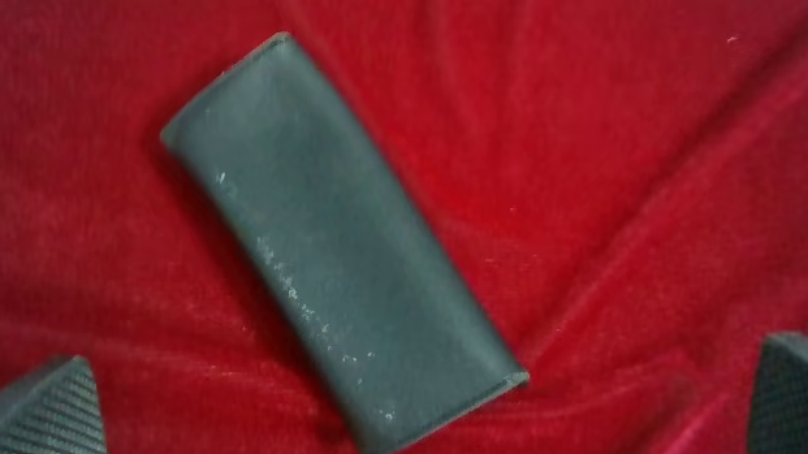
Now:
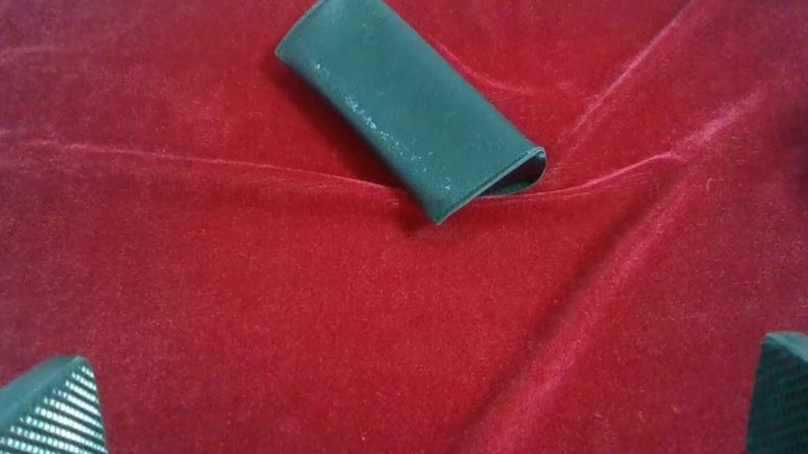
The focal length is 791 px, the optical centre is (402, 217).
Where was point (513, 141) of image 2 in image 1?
[486, 360]
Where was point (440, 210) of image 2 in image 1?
[376, 447]
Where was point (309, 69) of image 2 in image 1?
[207, 177]
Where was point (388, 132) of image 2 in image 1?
[313, 307]
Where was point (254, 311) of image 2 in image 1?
out of view
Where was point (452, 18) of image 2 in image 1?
[417, 92]
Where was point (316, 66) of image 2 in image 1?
[219, 177]
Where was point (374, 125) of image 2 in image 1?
[294, 293]
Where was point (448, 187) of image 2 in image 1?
[390, 416]
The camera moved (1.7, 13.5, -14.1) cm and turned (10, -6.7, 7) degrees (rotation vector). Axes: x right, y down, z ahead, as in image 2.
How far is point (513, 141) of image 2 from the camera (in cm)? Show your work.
Same point in image 1: (486, 360)
Lens distortion: small
Without the rotation = (486, 360) rotated by (-10, 6.7, -7) degrees = (615, 495)
Disparity in y = 495 - 141 = 354 px
Pixels from centre = 495 - 217 = 278 px
Depth = (focal length * move down - pixels from centre * move ahead) / disparity = (791 * 13.5 - 278 * (-14.1)) / 354 = (10678.5 - (-3919.8)) / 354 = 14598.3 / 354 = 41.2 cm
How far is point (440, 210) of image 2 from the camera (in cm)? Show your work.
Same point in image 1: (376, 447)
Lens distortion: small
Without the rotation = (376, 447) rotated by (-10, 6.7, -7) degrees = (509, 604)
Disparity in y = 604 - 210 = 394 px
Pixels from centre = 604 - 217 = 387 px
Depth = (focal length * move down - pixels from centre * move ahead) / disparity = (791 * 13.5 - 387 * (-14.1)) / 394 = (10678.5 - (-5456.7)) / 394 = 16135.2 / 394 = 41.0 cm
